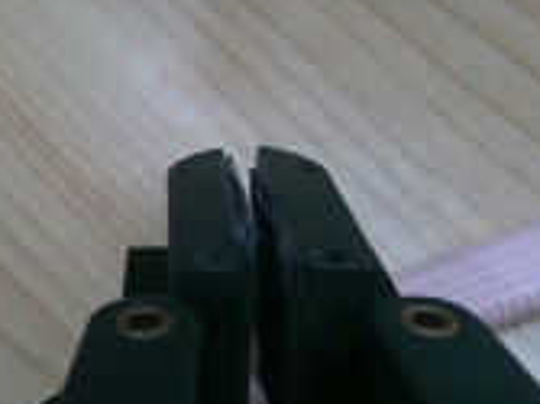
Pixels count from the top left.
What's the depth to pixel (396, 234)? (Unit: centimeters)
11.8 centimeters
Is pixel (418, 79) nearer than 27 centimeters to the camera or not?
yes
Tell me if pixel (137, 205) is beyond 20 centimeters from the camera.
no
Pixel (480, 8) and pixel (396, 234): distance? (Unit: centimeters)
4.7 centimeters
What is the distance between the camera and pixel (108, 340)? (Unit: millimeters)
65 millimeters
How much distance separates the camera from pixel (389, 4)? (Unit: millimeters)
134 millimeters
